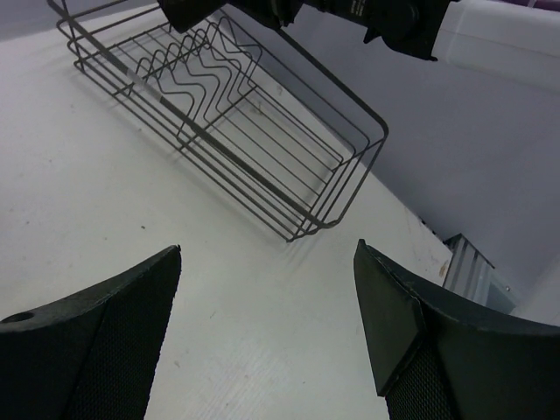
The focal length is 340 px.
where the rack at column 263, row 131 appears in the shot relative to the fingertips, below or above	above
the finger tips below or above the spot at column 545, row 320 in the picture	above
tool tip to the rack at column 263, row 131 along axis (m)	0.386
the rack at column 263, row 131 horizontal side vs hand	left
